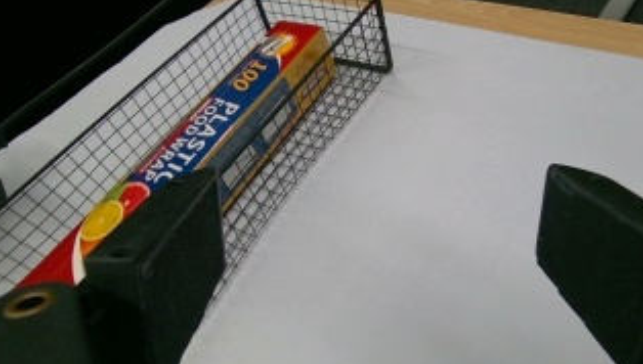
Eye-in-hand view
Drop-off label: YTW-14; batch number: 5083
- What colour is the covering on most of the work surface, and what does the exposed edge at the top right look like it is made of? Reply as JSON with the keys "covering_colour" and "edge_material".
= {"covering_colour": "white", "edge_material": "wood"}
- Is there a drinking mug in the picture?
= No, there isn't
- In terms of depth, which comes first from the camera: the box at (240, 101) or point (461, 334)?
= point (461, 334)
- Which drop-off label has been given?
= The drop-off label is YTW-14.
- Give me the range from the camera to point (138, 307). Report lengths in inches. Just the number.
= 2.6
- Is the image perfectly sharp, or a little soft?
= A little soft
